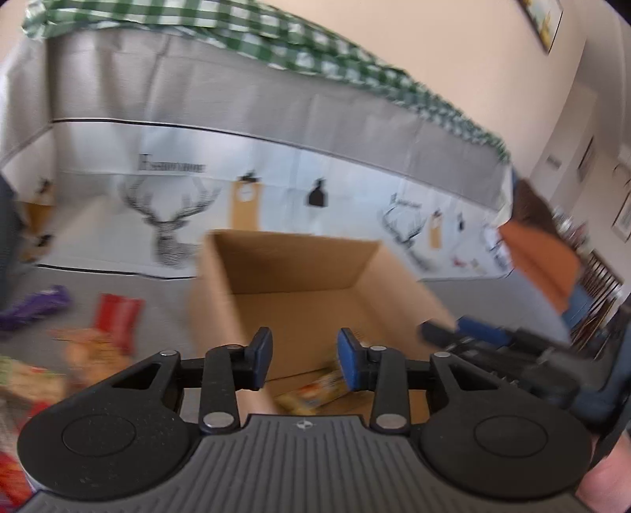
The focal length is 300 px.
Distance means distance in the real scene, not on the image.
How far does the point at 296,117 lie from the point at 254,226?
241 mm

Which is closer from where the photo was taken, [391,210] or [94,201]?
[94,201]

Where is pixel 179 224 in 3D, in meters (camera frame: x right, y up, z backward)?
(-0.230, 0.071, -0.492)

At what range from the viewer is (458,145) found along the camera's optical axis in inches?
32.59

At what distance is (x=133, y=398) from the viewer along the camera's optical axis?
0.061 meters

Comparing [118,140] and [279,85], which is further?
[279,85]

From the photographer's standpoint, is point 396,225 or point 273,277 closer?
point 273,277

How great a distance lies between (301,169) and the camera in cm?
60.3

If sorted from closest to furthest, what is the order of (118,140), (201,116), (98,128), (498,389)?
(498,389)
(98,128)
(118,140)
(201,116)

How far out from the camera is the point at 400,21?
599mm

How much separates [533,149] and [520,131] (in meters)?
0.351

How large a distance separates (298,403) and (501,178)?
4.314 ft

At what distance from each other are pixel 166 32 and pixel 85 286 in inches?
16.67

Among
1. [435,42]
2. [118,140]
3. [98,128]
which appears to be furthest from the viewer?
[435,42]

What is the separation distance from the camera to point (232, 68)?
43.1cm

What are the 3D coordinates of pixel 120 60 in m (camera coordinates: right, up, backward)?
(-0.306, 0.334, -0.320)

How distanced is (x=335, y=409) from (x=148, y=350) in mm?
228

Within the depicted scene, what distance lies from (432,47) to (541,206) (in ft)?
3.134

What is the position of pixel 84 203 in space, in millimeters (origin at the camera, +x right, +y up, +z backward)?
(-381, 105, -389)

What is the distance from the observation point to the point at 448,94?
82.7 centimetres

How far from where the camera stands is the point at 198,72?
0.408m

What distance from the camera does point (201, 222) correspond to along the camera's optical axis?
0.519m

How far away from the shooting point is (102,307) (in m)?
0.295
